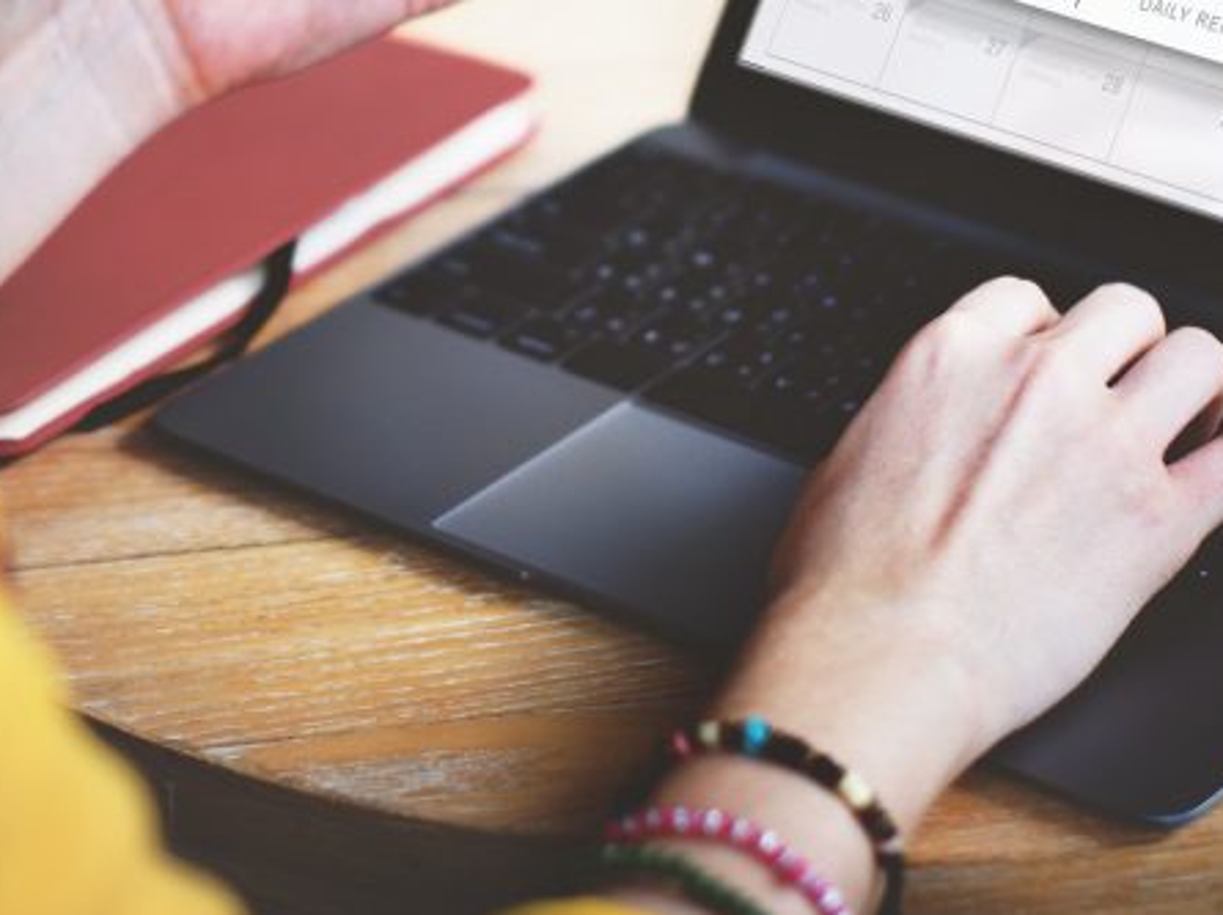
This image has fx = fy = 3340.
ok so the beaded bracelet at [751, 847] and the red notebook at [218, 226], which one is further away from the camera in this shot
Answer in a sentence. The more distant is the red notebook.
